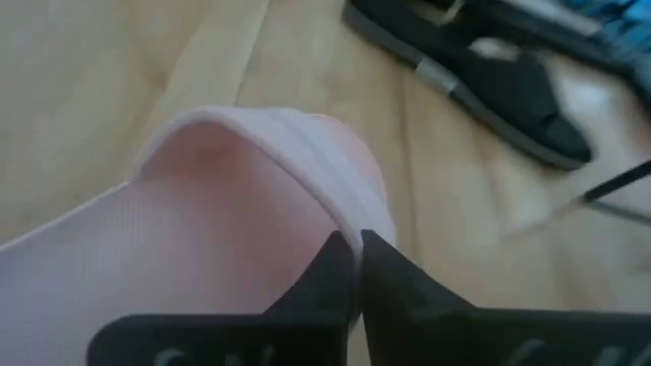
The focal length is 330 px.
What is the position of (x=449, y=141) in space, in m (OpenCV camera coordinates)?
(0.110, -0.037, 0.285)

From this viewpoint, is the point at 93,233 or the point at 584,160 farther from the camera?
the point at 584,160

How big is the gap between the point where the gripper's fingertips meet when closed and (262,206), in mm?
64

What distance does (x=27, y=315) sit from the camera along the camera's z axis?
0.433 ft

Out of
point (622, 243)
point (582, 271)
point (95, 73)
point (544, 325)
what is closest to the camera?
point (544, 325)

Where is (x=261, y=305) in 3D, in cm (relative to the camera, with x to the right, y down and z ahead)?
(-2.8, 5.5, 14.9)

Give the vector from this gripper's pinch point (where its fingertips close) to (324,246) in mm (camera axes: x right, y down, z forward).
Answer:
(-10, -1, -17)

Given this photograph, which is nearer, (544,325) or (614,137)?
(544,325)

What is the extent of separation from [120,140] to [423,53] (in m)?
0.269

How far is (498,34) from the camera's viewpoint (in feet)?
1.491

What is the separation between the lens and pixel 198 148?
0.154 metres

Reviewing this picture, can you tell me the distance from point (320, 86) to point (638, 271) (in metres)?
0.304

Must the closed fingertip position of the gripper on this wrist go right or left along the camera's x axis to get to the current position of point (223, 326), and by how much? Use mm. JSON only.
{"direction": "left", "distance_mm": 21}

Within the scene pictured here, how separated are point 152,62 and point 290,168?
184 millimetres

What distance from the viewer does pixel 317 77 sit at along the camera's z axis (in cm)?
27.7

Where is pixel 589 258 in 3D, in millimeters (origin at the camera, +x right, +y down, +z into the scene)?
(214, 59, 261)

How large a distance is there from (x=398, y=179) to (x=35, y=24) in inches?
10.52

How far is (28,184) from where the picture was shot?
0.531ft

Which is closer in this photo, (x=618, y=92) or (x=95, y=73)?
(x=95, y=73)

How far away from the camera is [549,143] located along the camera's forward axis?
0.302 metres

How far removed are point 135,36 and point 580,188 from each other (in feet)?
1.328

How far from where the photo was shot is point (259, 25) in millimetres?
291

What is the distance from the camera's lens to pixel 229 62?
9.97 inches

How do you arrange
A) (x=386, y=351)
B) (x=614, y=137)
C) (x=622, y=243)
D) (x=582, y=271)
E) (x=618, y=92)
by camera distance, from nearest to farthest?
(x=386, y=351), (x=582, y=271), (x=622, y=243), (x=614, y=137), (x=618, y=92)

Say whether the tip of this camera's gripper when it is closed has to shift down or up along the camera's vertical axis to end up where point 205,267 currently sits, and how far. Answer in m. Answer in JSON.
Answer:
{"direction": "down", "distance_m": 0.021}

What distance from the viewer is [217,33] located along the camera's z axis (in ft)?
0.881

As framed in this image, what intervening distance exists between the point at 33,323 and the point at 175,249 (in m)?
0.058
